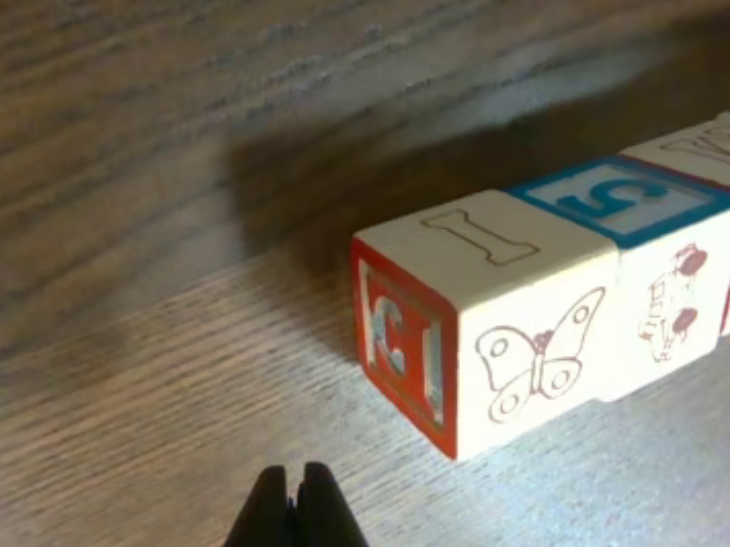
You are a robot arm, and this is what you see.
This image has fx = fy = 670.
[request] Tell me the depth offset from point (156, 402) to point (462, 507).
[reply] around 56 mm
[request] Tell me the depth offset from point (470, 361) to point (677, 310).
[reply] around 22 mm
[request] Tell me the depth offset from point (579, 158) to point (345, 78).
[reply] around -34 mm
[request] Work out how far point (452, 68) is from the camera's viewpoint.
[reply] around 112 mm
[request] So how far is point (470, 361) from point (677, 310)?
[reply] around 45 mm
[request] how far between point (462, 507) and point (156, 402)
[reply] around 88 mm
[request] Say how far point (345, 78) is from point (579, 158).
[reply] around 57 mm
